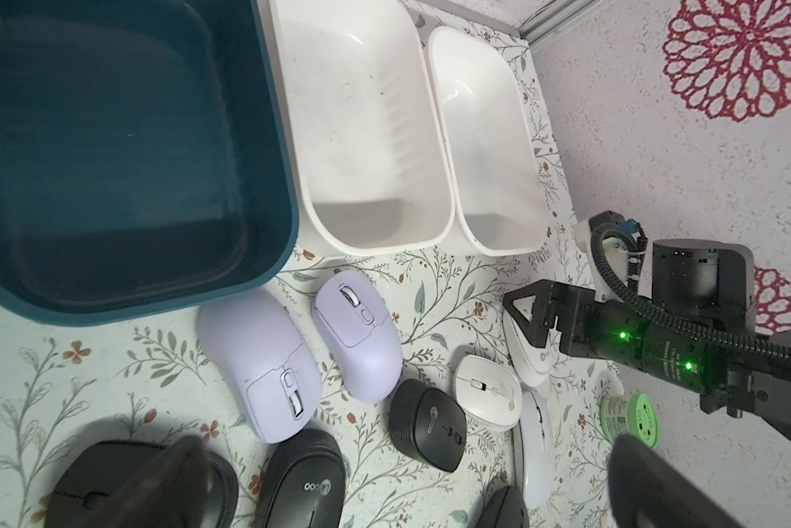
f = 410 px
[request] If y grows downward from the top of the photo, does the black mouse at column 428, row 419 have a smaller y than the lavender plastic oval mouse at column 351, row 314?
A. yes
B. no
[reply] B
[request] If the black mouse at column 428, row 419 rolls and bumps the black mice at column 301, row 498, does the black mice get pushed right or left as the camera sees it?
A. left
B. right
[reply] A
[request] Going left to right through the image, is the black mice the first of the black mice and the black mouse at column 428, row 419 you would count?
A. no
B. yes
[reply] B
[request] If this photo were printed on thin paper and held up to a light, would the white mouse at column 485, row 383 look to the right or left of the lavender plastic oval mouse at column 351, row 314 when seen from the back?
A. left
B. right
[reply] A
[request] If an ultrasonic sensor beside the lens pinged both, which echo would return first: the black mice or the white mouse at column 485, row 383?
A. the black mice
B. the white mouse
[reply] A
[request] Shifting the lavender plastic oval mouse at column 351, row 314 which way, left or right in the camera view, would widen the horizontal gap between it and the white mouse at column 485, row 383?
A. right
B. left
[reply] B
